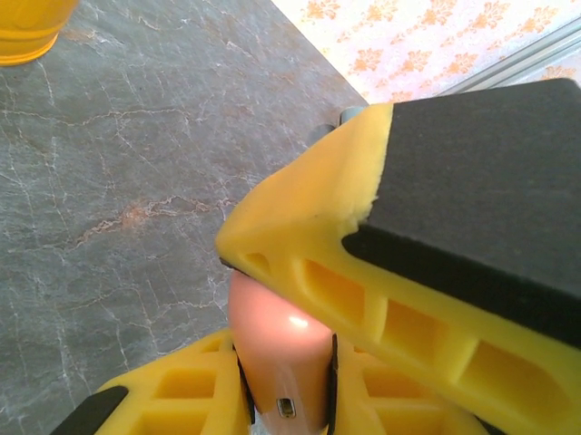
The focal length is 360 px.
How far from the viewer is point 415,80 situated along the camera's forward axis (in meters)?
0.668

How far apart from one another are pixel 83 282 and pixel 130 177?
5.8cm

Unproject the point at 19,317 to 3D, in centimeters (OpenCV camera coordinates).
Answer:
(-9.0, 3.3, 11.9)

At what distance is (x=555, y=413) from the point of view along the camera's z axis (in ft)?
0.125

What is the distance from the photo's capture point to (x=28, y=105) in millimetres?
148

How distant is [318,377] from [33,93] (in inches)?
6.47

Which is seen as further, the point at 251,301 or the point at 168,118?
the point at 168,118

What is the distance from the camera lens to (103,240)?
152 mm

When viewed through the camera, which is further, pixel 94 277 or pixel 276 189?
pixel 94 277

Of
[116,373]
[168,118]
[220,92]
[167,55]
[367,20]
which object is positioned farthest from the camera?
[367,20]

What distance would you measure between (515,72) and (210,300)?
2.349ft

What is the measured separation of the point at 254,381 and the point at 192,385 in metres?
0.013

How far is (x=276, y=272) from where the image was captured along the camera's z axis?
56 millimetres

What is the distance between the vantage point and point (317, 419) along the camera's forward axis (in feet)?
0.259

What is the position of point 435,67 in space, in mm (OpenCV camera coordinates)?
(272, -276, 647)

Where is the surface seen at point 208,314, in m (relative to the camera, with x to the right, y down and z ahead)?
(-0.040, 0.049, 0.182)

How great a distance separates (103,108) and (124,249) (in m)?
0.075

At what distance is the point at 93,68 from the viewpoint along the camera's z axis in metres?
0.183

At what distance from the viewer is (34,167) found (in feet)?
0.463

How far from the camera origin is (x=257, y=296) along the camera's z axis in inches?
2.55

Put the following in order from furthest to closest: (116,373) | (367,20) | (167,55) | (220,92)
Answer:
1. (367,20)
2. (220,92)
3. (167,55)
4. (116,373)

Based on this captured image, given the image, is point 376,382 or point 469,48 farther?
point 469,48
